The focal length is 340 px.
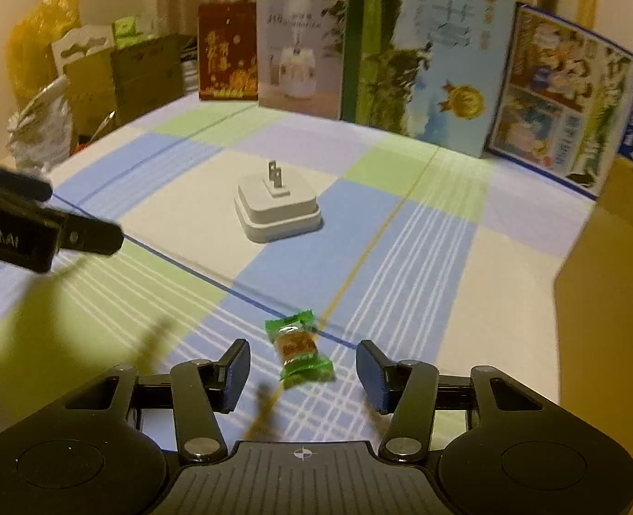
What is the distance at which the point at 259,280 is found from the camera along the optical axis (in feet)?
0.774

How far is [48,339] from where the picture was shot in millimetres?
181

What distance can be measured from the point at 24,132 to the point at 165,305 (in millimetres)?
1034

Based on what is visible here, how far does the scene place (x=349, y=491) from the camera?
4.6 centimetres

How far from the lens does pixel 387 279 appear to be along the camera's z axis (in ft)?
0.793

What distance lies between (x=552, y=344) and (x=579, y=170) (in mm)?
309

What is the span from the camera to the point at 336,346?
0.200 meters

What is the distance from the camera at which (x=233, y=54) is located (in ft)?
1.501

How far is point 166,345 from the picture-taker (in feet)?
0.629

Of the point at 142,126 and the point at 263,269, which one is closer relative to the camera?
the point at 263,269

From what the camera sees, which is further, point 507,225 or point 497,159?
point 497,159

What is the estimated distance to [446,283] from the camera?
243 mm

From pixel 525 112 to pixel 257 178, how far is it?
36.0 centimetres

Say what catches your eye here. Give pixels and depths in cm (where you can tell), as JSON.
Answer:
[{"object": "white plug adapter", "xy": [278, 208], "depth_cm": 25.6}, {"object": "green-wrapped candy", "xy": [300, 346], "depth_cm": 18.6}, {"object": "open cardboard box", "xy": [615, 314]}]

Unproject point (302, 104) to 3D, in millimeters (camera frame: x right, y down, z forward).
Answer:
(-18, -220, 462)

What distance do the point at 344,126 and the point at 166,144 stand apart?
237 mm

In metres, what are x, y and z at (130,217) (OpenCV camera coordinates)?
(-0.170, -0.037, 0.283)

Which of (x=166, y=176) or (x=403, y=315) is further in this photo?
(x=166, y=176)
